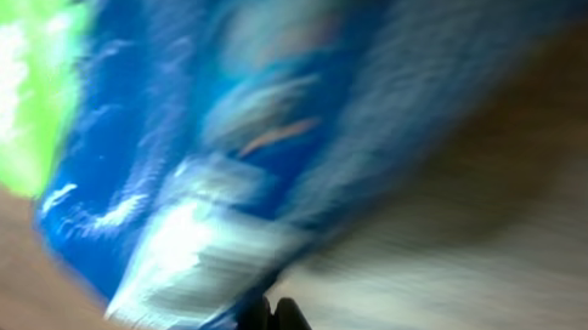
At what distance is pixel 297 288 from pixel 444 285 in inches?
1.52

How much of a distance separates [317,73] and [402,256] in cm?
4.5

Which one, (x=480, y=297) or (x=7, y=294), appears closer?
(x=480, y=297)

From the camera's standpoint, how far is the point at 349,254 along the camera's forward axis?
0.09 metres

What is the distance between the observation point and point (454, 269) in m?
0.08

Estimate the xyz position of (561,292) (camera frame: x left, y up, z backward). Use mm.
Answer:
(-52, -25, -78)

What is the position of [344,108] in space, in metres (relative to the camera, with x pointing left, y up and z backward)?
(-0.009, 0.010, -0.070)

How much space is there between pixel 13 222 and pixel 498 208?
6.83 inches

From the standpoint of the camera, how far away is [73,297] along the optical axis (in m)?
0.17

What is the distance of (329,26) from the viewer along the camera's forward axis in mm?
66

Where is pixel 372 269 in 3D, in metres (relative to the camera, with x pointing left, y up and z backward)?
(-0.018, -0.025, -0.093)

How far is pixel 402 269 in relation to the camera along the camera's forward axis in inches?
3.54

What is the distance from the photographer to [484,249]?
79 mm

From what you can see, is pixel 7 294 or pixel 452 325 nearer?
pixel 452 325

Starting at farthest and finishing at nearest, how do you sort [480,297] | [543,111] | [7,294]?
[7,294]
[480,297]
[543,111]

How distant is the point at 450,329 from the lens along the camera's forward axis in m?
0.10

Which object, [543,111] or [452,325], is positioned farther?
[452,325]

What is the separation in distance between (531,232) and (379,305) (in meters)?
0.04

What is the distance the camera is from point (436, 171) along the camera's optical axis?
0.07 metres

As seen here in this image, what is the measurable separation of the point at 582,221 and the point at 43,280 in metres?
0.20

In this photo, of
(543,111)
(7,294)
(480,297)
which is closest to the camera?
(543,111)

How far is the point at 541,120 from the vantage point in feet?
0.21
